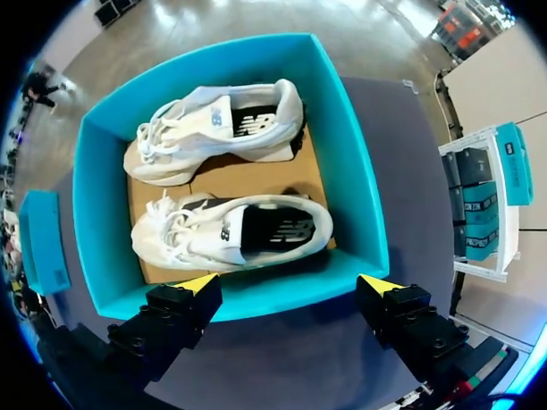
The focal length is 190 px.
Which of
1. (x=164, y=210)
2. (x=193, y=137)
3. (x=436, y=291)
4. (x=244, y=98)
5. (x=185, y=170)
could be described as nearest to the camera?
(x=193, y=137)

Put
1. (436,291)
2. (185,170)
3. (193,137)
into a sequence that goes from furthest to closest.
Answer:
(436,291) → (185,170) → (193,137)

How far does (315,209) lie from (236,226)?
7.4 cm

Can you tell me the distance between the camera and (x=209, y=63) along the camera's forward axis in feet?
0.60

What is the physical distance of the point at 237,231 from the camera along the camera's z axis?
6.48 inches

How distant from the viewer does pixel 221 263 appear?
17.1 centimetres

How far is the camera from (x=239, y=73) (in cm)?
21.5

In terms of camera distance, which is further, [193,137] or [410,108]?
[410,108]

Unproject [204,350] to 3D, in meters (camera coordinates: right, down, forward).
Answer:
(-0.146, 0.287, 0.273)

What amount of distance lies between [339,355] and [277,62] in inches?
20.62

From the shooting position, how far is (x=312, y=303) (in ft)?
0.48

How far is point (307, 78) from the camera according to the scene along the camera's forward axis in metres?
0.22

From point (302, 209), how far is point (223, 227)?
8.1 centimetres

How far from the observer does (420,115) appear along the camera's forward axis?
30.6 centimetres

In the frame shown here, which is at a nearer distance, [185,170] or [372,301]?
[372,301]

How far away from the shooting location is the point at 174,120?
0.20 m

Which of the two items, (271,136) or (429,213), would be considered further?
(429,213)

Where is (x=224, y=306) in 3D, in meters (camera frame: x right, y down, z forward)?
(-0.049, 0.097, 0.158)

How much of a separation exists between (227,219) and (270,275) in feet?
0.34

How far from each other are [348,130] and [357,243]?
128mm

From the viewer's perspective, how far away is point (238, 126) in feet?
0.81

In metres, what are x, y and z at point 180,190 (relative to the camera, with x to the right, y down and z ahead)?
(-0.155, -0.024, 0.284)

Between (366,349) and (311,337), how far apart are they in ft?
0.47
